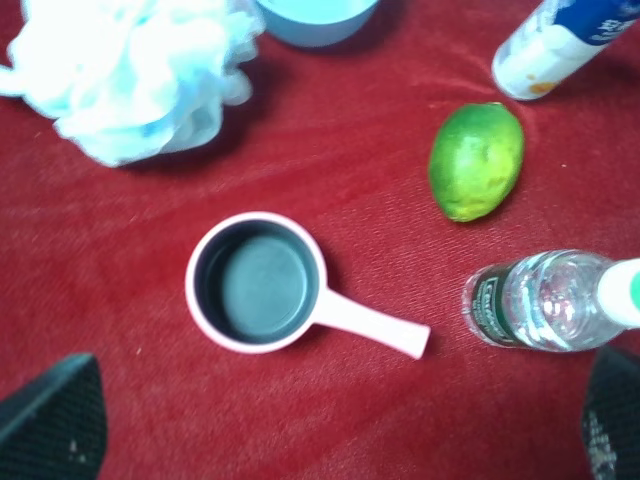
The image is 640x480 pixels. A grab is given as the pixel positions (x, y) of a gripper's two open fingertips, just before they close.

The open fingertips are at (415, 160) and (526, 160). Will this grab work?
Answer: Yes

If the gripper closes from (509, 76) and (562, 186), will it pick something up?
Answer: No

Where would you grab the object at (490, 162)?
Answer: [[444, 106], [499, 216]]

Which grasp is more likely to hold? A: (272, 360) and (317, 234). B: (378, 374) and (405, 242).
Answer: A

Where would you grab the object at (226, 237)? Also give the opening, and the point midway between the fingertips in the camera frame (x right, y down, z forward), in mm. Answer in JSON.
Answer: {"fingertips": [[300, 350], [305, 218]], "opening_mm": 90, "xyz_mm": [-16, 27, 414]}

